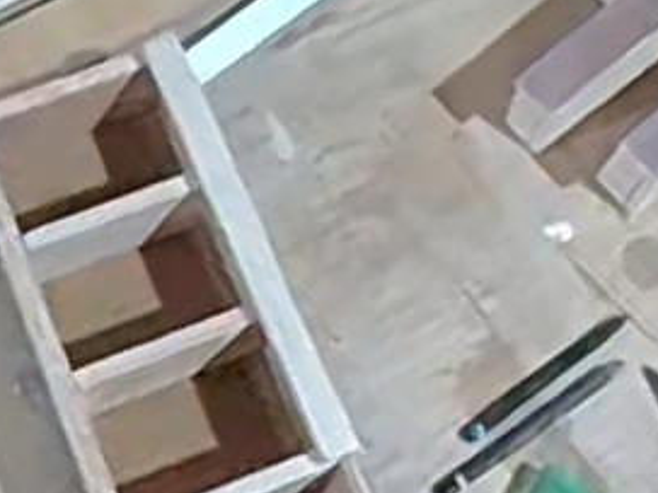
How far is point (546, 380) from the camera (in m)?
0.702
